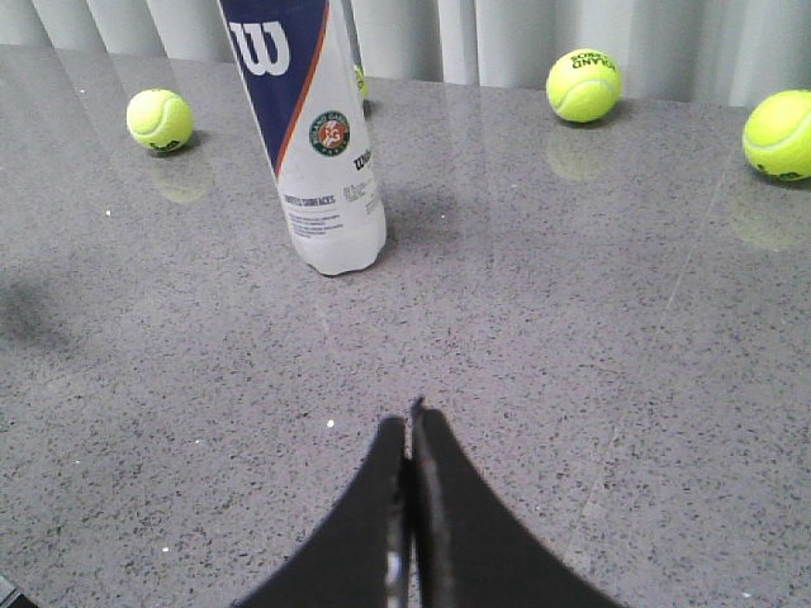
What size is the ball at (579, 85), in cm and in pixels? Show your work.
Real size: about 6.8 cm
Opposite edges: (546, 85), (621, 85)
Size in pixels = 621 - 546 = 75 px
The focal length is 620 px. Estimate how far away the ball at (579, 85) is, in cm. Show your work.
Distance from the camera = focal length * real size / size in pixels = 620 * 6.8 / 75 = 56.2 cm
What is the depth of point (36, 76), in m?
0.999
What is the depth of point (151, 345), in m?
0.441
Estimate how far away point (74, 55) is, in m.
1.071
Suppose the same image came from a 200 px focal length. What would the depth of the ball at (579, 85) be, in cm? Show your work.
Distance from the camera = focal length * real size / size in pixels = 200 * 6.8 / 75 = 18.1 cm
